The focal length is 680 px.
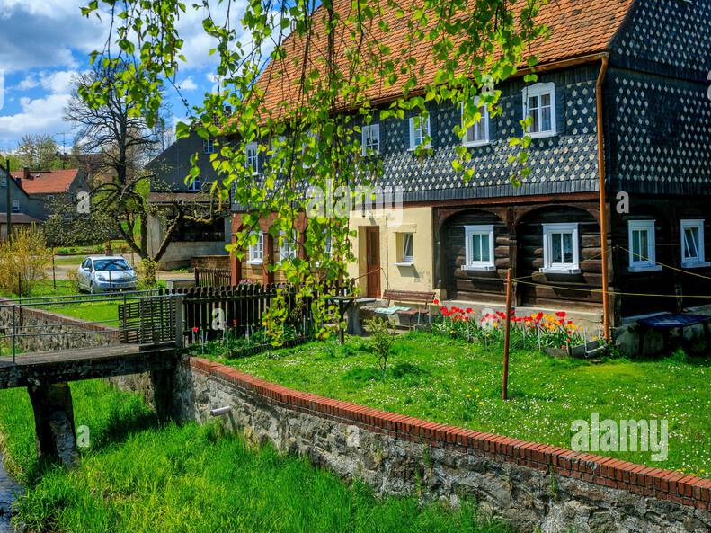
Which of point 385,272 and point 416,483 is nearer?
point 416,483

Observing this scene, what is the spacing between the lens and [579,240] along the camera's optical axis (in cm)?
1529

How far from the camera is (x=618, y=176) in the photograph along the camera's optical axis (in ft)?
48.0

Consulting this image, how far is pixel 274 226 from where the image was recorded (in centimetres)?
386

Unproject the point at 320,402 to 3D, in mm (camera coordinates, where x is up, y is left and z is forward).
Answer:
(-2079, 541, 10561)

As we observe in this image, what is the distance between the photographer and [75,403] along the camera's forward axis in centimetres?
1711

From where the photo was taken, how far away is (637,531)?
688cm

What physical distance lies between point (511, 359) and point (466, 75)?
9479 mm

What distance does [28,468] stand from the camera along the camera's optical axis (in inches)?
534

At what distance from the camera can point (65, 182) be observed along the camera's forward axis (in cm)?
7822

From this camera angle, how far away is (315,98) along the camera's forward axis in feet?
14.0

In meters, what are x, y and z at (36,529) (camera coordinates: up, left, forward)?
(-4.20, 5.10, 11.04)

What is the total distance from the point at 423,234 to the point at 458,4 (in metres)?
14.0

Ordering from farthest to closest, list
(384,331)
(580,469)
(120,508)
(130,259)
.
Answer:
(130,259) > (384,331) > (120,508) > (580,469)

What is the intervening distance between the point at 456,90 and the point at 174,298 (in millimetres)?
11936

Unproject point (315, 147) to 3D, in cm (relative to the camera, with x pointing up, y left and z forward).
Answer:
(73, 25, 419)

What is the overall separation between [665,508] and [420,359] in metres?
7.30

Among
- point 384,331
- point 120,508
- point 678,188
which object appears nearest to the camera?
point 120,508

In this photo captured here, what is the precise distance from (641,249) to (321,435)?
9065mm

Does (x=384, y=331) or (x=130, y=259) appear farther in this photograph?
(x=130, y=259)

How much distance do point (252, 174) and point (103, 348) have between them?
41.1 feet

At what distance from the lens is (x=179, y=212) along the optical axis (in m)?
31.2

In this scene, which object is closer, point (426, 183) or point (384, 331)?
point (384, 331)
